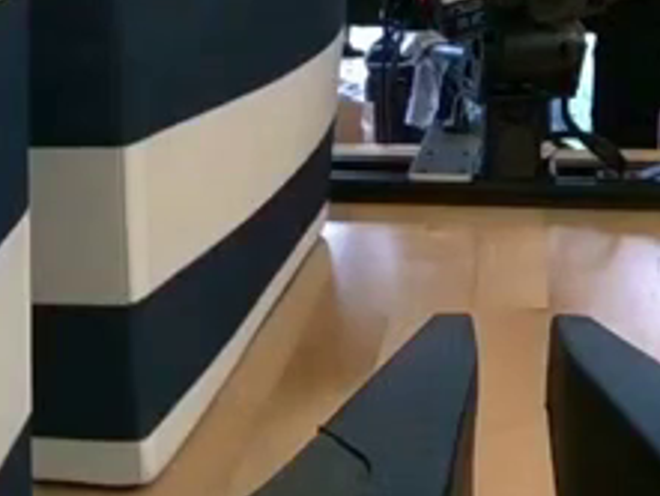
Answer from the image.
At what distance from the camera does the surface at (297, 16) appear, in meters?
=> The depth is 0.504 meters.
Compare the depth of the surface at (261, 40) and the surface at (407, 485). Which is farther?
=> The surface at (261, 40) sits farther back.
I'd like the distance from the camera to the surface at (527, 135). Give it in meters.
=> I'd say 0.757 meters.
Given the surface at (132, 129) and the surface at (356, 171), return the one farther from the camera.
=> That's the surface at (356, 171).
